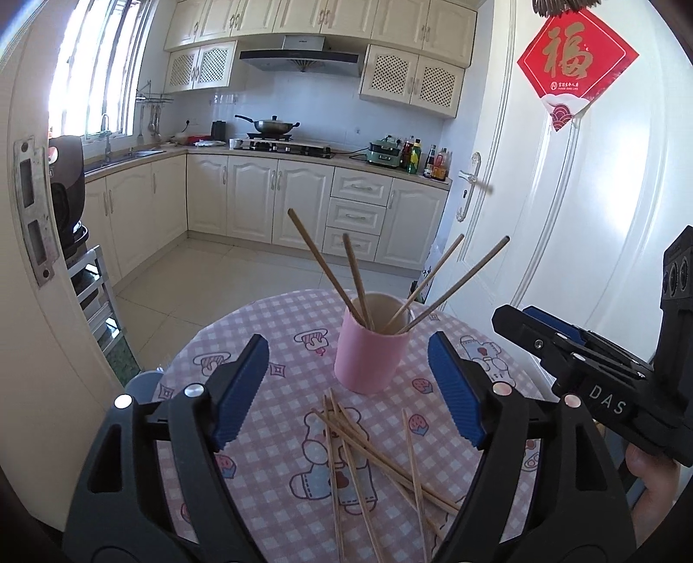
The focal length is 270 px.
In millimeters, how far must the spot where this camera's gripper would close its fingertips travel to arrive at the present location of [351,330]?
153

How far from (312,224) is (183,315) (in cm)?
109.9

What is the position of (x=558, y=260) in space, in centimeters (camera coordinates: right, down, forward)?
(44.7, -1.4, 44.4)

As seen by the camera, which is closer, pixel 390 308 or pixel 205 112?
pixel 390 308

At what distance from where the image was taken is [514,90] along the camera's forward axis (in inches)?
21.51

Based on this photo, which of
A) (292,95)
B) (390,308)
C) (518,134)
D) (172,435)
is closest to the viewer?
(172,435)

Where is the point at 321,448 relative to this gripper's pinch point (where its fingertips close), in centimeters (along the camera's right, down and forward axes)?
(-2.9, 15.9, 10.5)

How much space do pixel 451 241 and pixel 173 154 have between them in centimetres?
190.2

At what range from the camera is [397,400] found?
30.9 cm

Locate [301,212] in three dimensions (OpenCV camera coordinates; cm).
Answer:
(-34.0, -38.9, 188.8)

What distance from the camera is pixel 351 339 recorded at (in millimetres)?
284

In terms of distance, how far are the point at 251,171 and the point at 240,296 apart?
0.894 metres

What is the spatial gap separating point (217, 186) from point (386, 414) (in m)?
2.014

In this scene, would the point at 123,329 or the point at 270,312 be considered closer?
the point at 270,312

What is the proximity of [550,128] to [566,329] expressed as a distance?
1.866 feet

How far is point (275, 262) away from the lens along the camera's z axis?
1927mm

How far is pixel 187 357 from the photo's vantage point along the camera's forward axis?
0.979ft

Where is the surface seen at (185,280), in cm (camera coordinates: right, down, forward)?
(-106.8, 9.0, 151.9)

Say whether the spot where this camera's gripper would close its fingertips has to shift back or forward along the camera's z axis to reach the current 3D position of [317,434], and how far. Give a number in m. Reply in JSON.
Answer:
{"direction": "forward", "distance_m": 0.121}

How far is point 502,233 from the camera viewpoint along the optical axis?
2.121 ft

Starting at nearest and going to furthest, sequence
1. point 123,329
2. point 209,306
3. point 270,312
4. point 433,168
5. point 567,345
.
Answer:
point 567,345
point 270,312
point 123,329
point 209,306
point 433,168

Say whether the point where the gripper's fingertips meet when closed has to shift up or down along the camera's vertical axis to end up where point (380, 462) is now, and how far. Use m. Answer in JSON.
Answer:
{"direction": "down", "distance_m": 0.167}

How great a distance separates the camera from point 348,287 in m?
1.773

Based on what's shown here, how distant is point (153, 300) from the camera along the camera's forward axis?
1.283m

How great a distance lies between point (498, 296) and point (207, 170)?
2026 millimetres

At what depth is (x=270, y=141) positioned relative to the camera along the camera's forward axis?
177.9 cm

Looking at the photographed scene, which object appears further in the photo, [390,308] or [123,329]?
[123,329]
